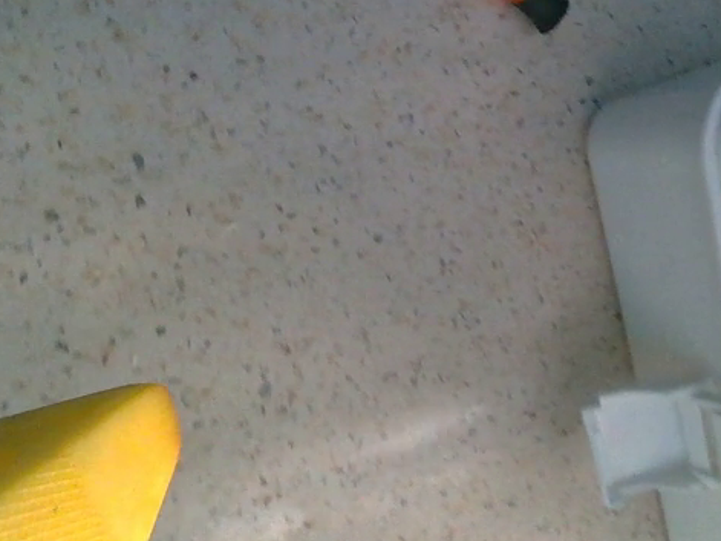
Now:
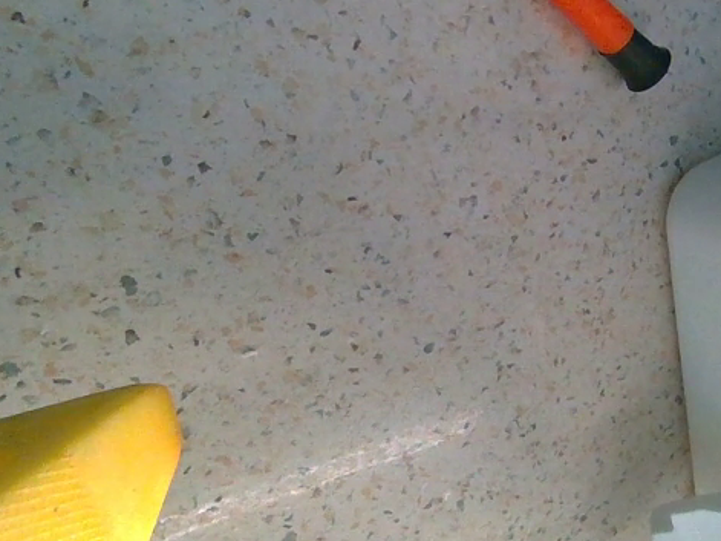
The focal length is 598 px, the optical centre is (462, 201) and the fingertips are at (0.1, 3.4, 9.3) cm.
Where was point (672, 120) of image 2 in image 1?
[586, 63]
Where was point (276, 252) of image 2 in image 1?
[250, 145]
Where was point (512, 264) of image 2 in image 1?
[447, 174]
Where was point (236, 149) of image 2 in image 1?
[218, 64]
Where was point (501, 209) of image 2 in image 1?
[435, 127]
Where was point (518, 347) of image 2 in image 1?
[458, 247]
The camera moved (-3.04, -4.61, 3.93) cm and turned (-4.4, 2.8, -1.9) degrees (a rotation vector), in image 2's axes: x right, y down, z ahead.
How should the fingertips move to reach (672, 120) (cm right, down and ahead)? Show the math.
In image 1: (586, 63)
Lens distortion: small
With the camera's turn undone = (586, 63) rotated by (4.4, -2.8, 1.9) degrees = (563, 19)
Shift in x = 563 - 672 = -109 px
Pixels from centre = 563 - 462 = 101 px
Depth = (focal length × move right - pixels from centre × move ahead) / shift = (598 × (-3.04) - 101 × 3.93) / (-109) = (-1817.92 - 396.93) / (-109) = -2214.85 / (-109) = 20.3 cm
Right of the camera = (x - centre x) × depth / focal length = (672 - 462) × 20.3 / 598 = 7.1 cm
Down from the camera = (y - centre y) × depth / focal length = (120 - 201) × 20.3 / 598 = -2.7 cm
Offset = (right, down, depth) - fingertips = (7.1, -2.7, 20.3) - (0.1, 3.4, 9.3) = (7.0, -6.1, 11.0) cm
Is that point where the fingertips would close? no
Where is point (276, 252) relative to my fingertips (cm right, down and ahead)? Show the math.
In image 1: (250, 145)
Lens distortion: small
With the camera's turn undone = (250, 145) rotated by (4.4, -2.8, 1.9) degrees = (217, 89)
Shift in y = 89 - 252 = -163 px
Pixels from centre = 89 - 201 = -112 px
Depth = (focal length × move down - pixels from centre × move ahead) / shift = (598 × (-4.61) - (-112) × 3.93) / (-163) = (-2756.78 - (-440.16)) / (-163) = -2316.62 / (-163) = 14.2 cm
Right of the camera = (x - centre x) × depth / focal length = (276 - 462) × 14.2 / 598 = -4.4 cm
Down from the camera = (y - centre y) × depth / focal length = (252 - 201) × 14.2 / 598 = 1.2 cm
Offset = (right, down, depth) - fingertips = (-4.4, 1.2, 14.2) - (0.1, 3.4, 9.3) = (-4.5, -2.2, 4.9) cm
Is that point where the fingertips would close? no
